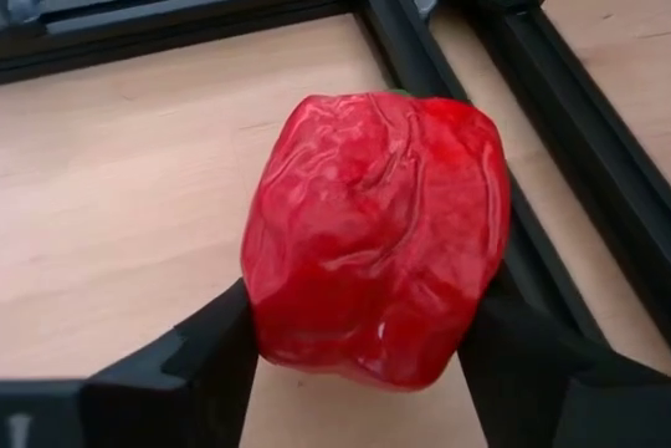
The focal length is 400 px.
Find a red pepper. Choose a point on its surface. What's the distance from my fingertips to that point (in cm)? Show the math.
Where the fingertips would meet: at (358, 292), depth: about 10.9 cm
Red pepper: at (377, 225), depth: about 7.7 cm
Ahead = object depth - fingertip depth = 7.7 - 10.9 = -3.2 cm
Right of the fingertips: about 0.1 cm
Down from the fingertips: about -1.8 cm
Straight-line distance = sqrt(ahead^2 + right^2 + down^2) = sqrt((-3.2)^2 + 0.1^2 + (-1.8)^2) = 3.7 cm
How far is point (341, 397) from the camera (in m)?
0.136
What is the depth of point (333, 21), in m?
0.194
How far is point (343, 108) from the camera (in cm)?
8.8
